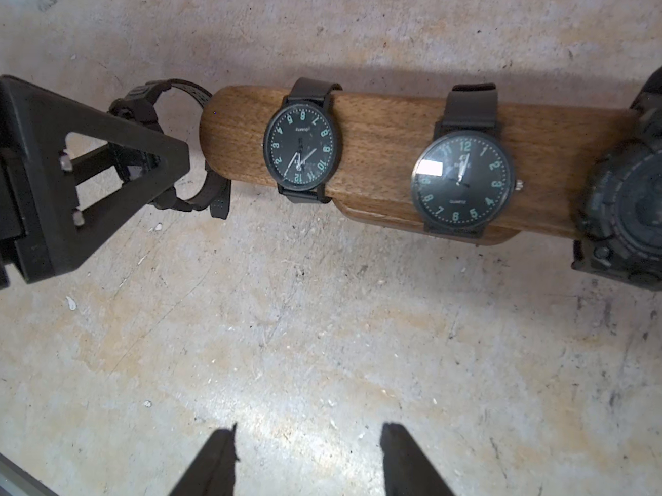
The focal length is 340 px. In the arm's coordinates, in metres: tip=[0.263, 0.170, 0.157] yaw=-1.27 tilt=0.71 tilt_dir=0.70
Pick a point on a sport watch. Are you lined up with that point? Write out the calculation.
Sport watch: pixel (464, 176)
Where the gripper would land, going straight down: (374, 382)
Error right in the image ≈ 0.052 m
Error up in the image ≈ 0.091 m
Image right, in the arm's axes = (cos(yaw), sin(yaw)) = (cos(-1.27), sin(-1.27)) = (0.296, -0.955)
Image up, in the arm's axes = (-sin(yaw), cos(yaw)) = (0.955, 0.296)
Move = error right * image right + error up * image up = 0.052 * (0.296, -0.955) + 0.091 * (0.955, 0.296) = (0.102, -0.023) m
Goal = tip + move = (0.263, 0.170) + (0.102, -0.023) = (0.365, 0.147) m
Distance to move = sqrt(0.102^2 + (-0.023)^2) = 0.105 m
Lined up (within 0.02 m)? 0.105 >= 0.02, so no
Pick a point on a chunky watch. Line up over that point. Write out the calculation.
Chunky watch: pixel (302, 138)
Where the gripper would land, going straight down: (374, 382)
Error right in the image ≈ -0.019 m
Error up in the image ≈ 0.120 m
Image right, in the arm's axes = (cos(yaw), sin(yaw)) = (cos(-1.27), sin(-1.27)) = (0.296, -0.955)
Image up, in the arm's axes = (-sin(yaw), cos(yaw)) = (0.955, 0.296)
Move = error right * image right + error up * image up = -0.019 * (0.296, -0.955) + 0.120 * (0.955, 0.296) = (0.109, 0.054) m
Goal = tip + move = (0.263, 0.170) + (0.109, 0.054) = (0.372, 0.224) m
Distance to move = sqrt(0.109^2 + 0.054^2) = 0.122 m
Lined up already (within 0.02 m)? 0.122 >= 0.02, so no
